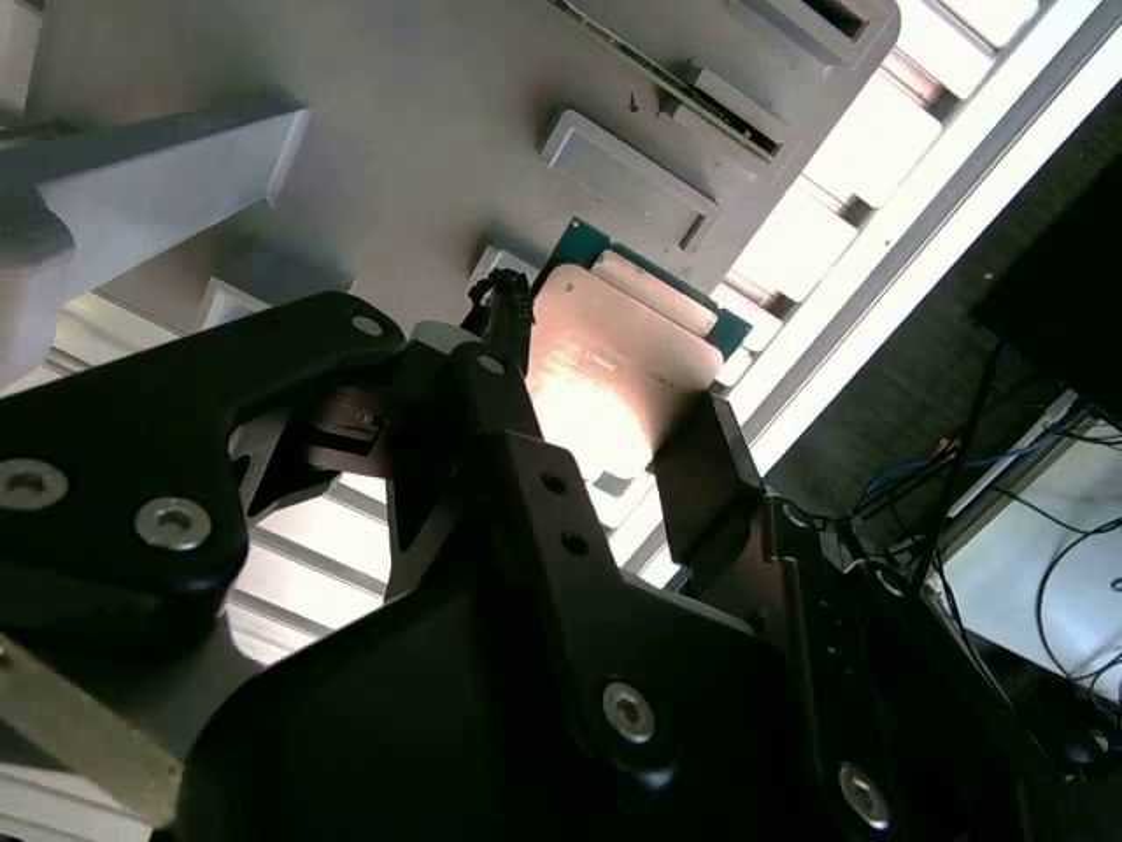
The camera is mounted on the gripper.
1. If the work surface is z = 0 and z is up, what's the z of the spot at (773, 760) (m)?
About 0.189 metres
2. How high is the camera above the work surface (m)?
About 0.233 metres
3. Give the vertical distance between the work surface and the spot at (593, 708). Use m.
About 0.193 metres
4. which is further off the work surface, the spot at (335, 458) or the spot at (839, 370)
The spot at (335, 458)
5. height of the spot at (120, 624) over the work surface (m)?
About 0.189 metres
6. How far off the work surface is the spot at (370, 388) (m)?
About 0.139 metres
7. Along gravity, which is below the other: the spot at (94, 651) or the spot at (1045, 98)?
The spot at (1045, 98)
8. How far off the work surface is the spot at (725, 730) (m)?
About 0.187 metres
